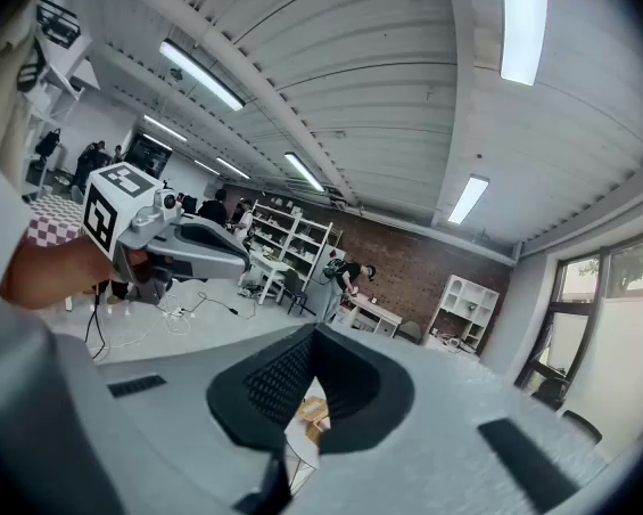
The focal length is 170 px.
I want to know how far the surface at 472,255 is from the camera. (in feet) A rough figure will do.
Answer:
around 9 ft
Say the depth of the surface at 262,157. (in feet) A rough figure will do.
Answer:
around 12 ft
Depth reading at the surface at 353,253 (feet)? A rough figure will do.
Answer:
around 13 ft
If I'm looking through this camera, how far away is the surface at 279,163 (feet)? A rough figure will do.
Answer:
around 12 ft
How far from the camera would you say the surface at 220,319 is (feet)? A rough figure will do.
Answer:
around 7 ft
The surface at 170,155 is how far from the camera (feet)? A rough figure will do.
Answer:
around 13 ft
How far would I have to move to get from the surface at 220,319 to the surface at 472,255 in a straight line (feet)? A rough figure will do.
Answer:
around 15 ft
